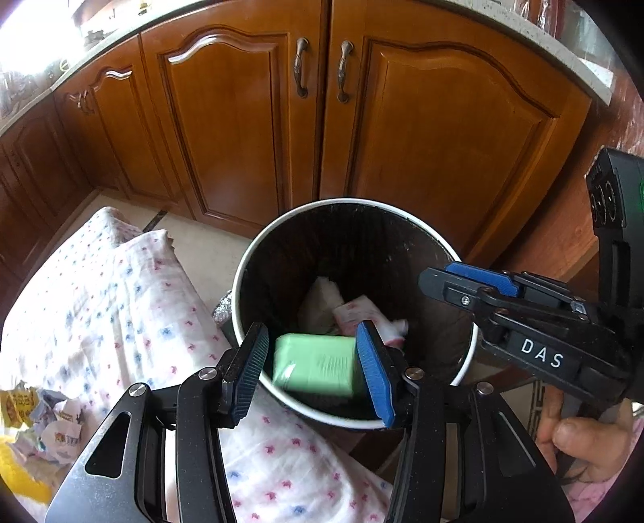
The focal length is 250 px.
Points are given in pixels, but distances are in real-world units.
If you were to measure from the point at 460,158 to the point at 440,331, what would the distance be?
304 mm

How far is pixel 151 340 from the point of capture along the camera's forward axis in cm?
17.0

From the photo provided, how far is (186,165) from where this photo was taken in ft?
1.96

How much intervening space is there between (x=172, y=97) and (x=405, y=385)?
65.4 cm

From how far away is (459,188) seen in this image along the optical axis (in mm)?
382

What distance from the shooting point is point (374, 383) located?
8.0cm

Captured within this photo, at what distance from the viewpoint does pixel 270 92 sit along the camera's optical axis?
36.3 cm

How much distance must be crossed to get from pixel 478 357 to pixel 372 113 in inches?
24.55

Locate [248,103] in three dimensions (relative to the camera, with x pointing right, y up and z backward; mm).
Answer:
(-118, 308, -393)

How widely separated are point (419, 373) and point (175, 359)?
0.559 ft

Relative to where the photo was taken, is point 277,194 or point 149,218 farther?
point 149,218

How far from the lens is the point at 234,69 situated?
336 millimetres

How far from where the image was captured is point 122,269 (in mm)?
207

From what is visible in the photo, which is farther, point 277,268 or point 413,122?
point 413,122

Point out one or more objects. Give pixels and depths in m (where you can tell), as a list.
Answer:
- red-and-white packet (358, 312): 0.279 m
- green box (318, 368)

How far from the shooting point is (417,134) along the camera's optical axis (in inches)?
13.43

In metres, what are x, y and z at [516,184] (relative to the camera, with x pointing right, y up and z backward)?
(0.369, 0.144, -0.312)

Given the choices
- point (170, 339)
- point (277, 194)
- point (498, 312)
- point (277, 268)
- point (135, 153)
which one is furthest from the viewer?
point (135, 153)
